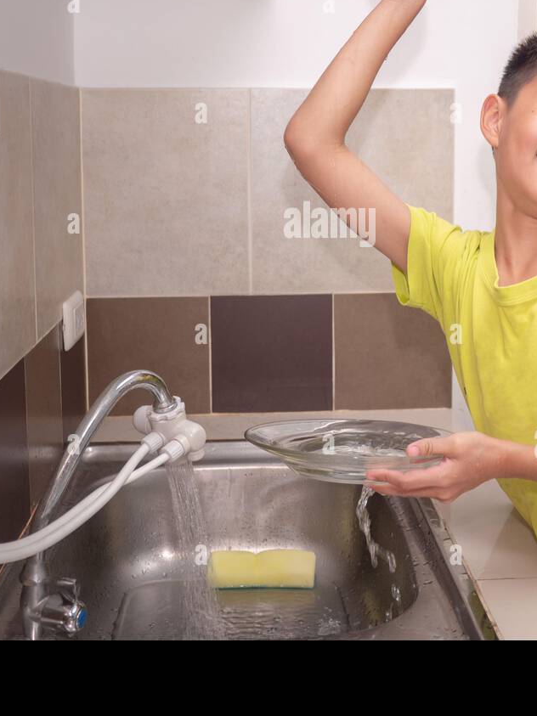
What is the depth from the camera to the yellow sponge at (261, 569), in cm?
105.8
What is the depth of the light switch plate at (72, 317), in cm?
121.3
